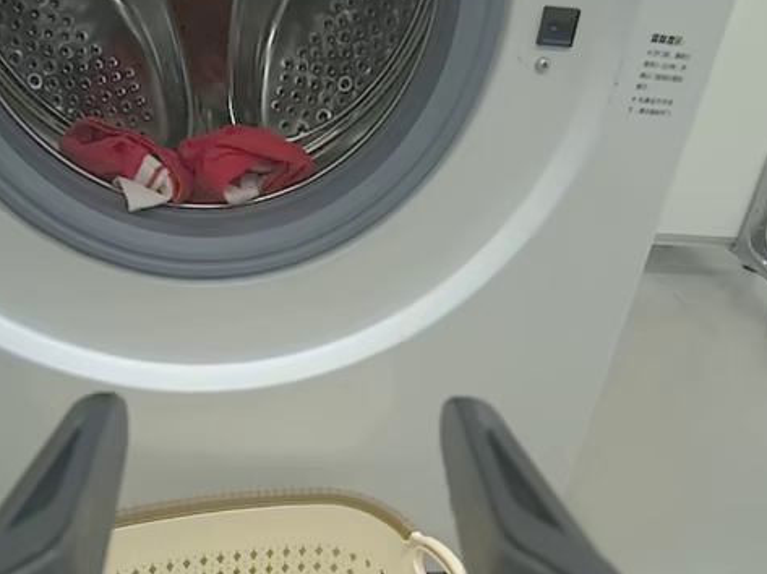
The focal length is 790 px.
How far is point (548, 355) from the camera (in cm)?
51.8
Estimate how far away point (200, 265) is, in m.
0.473
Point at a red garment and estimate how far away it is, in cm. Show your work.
Pixel: (112, 151)
Edge pixels: (65, 136), (190, 182)
Size in the image = √((190 - 65)² + (182 - 136)²) = 133 px
Physical size ≈ 9.1 cm
Distance from the camera = focal length · physical size / size in the image = 790 · 9.1 / 133 = 54.1 cm
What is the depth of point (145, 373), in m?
0.496
